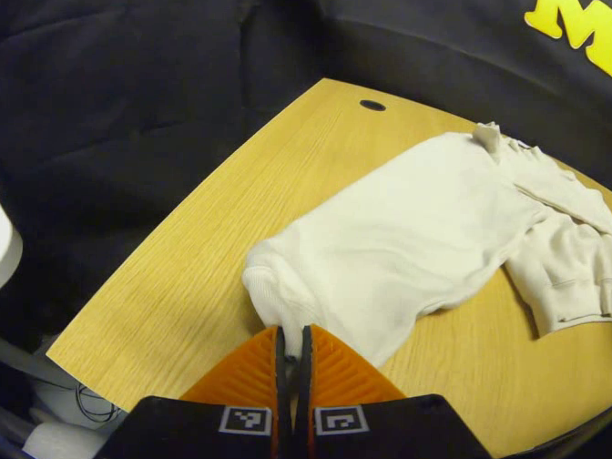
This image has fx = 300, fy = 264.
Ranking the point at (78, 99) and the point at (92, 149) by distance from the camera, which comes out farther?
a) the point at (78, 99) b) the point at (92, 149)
b)
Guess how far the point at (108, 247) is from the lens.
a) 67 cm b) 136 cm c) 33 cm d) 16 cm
a)
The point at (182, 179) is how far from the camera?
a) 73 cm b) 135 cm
a)
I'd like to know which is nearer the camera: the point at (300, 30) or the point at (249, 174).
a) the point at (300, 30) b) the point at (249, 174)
b)
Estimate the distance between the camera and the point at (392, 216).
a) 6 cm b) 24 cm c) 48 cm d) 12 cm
b)
